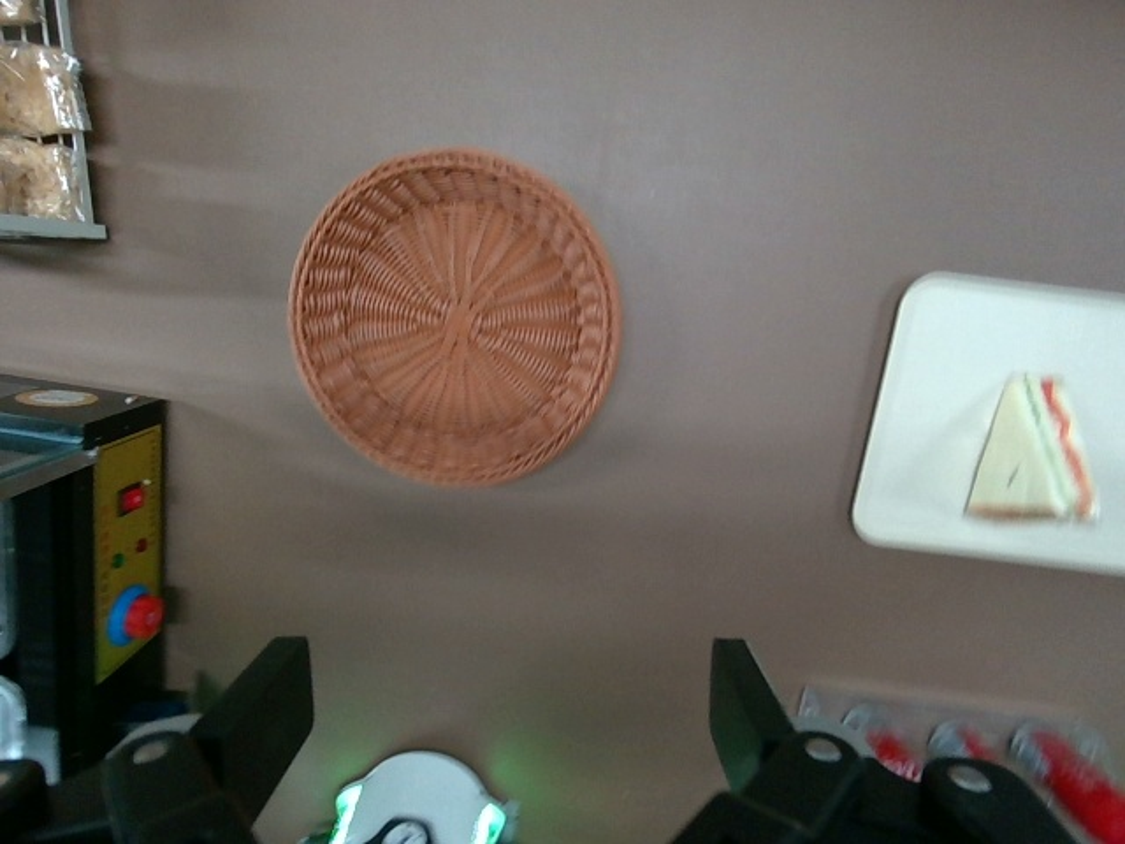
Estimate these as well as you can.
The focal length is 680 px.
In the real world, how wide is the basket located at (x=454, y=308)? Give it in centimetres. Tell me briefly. 29.1cm or so.
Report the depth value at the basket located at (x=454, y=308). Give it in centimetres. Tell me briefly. Around 63.5cm.
